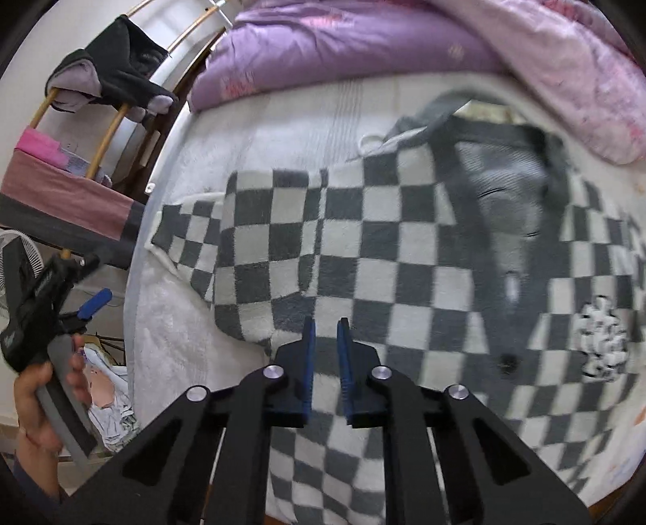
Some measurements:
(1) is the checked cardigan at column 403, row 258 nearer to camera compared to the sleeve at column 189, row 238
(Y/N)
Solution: Y
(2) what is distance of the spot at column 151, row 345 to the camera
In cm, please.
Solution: about 42.5 cm
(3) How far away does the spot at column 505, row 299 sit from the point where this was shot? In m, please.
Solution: about 0.227 m
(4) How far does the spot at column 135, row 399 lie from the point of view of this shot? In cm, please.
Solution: about 42.8 cm
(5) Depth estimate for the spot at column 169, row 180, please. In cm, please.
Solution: about 52.7 cm
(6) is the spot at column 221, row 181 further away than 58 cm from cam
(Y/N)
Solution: N
